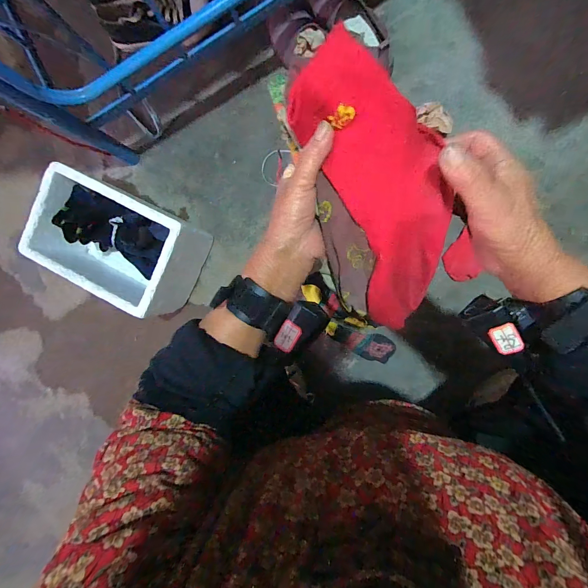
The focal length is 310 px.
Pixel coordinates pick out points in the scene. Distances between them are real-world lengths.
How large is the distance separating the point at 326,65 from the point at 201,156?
1.625ft

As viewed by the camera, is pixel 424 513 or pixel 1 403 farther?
pixel 1 403

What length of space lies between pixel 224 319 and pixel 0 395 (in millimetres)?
971

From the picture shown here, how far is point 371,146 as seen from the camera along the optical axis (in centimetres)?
25.5

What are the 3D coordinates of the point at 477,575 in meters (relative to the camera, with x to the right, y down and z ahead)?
(0.097, 0.150, 0.163)

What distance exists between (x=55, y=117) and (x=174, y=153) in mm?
216

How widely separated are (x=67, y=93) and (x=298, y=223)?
1.518 ft

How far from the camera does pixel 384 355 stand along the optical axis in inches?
24.27

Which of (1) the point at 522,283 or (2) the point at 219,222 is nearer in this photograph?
(1) the point at 522,283

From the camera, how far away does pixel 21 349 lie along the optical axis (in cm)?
77.6

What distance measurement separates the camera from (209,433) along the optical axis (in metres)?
0.27

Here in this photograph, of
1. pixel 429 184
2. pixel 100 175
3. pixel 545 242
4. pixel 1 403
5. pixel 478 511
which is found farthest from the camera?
pixel 1 403

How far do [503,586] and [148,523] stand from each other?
0.20 meters

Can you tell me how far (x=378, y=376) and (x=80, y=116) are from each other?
0.74 metres

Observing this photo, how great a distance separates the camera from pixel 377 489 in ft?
0.70

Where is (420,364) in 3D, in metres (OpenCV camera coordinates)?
(0.255, 0.141, 0.616)

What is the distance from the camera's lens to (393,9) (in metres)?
0.57

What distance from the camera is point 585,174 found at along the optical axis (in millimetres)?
560

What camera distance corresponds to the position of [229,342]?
0.937ft

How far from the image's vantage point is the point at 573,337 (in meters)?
0.22

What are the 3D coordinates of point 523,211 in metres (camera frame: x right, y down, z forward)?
(0.162, -0.058, 0.217)

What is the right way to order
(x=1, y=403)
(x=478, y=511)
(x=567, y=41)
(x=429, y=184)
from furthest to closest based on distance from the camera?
(x=1, y=403), (x=567, y=41), (x=429, y=184), (x=478, y=511)

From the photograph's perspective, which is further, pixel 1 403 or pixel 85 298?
pixel 1 403
